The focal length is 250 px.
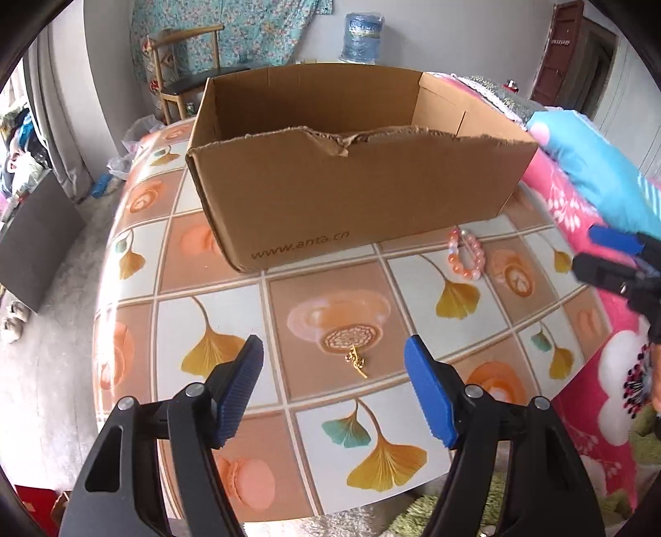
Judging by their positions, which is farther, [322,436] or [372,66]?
[372,66]

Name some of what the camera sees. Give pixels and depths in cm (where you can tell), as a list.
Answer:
- blue pillow (591, 174)
- floor (46, 331)
- open cardboard box (364, 194): 16.2 cm
- small gold pendant (357, 362): 16.3 cm
- pink bead bracelet (465, 254)

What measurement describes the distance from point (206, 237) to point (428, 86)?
353 millimetres

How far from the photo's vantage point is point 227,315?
17.5 centimetres

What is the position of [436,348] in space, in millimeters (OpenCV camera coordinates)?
(77, 52, 170)

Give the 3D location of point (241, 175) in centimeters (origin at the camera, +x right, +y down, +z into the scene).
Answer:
(-4.7, -5.4, 11.9)

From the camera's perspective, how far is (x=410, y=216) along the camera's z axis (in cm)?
20.0

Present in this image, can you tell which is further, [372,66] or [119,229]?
[372,66]

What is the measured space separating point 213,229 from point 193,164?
0.158ft

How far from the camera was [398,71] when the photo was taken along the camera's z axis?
260mm

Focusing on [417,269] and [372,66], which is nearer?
[417,269]

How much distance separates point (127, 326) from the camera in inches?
6.22

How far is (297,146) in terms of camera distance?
4.53 inches

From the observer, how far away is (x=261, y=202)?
0.457ft

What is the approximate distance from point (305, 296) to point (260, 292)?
1.36 inches

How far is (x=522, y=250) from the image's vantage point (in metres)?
0.23

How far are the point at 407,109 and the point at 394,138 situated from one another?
0.28 meters

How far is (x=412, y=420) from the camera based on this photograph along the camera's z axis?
14.1 centimetres
